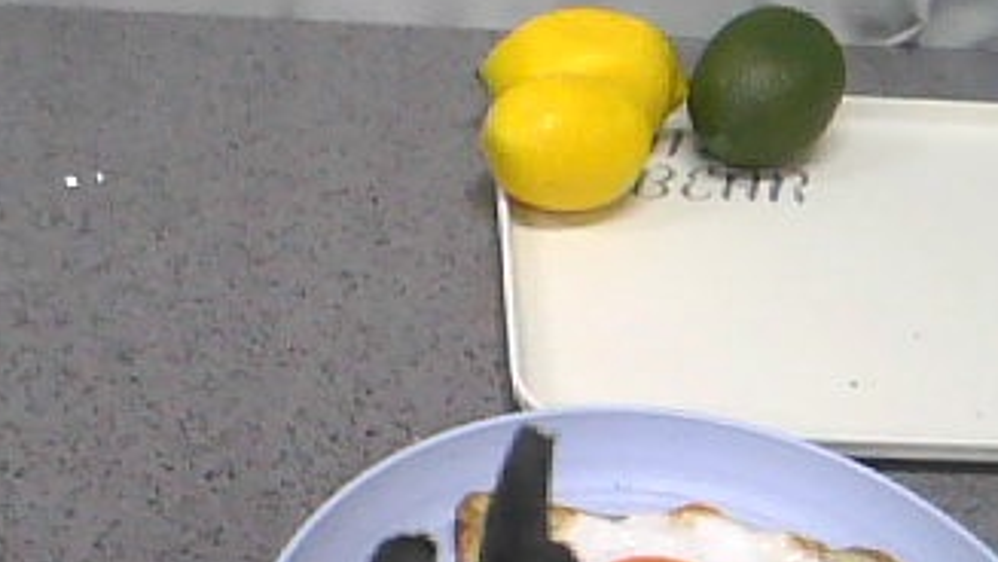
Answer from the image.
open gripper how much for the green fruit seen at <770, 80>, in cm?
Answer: about 6.7 centimetres
